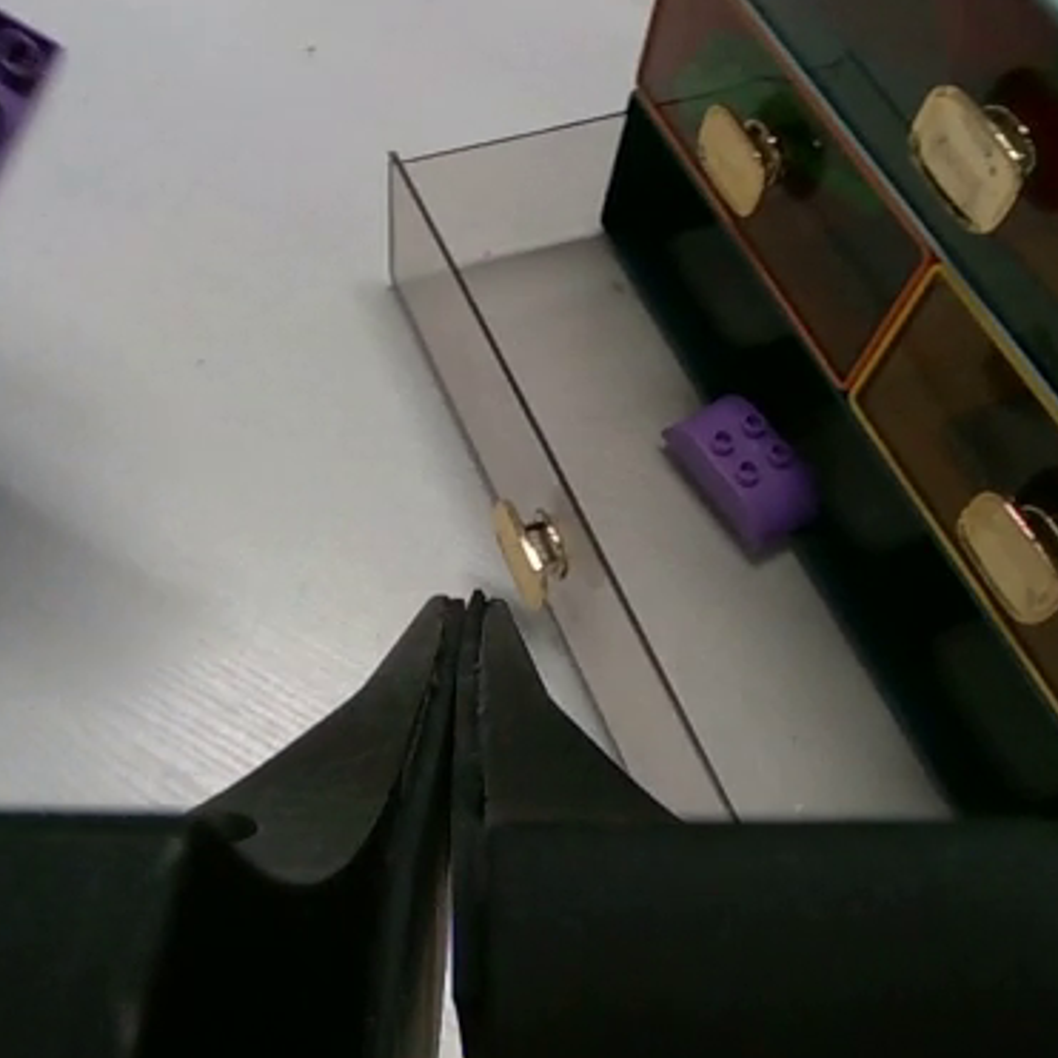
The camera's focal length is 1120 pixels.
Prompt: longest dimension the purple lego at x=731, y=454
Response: about 2.4 in

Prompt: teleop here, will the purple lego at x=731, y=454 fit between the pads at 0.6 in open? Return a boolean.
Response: false

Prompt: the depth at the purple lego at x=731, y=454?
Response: about 17.3 in

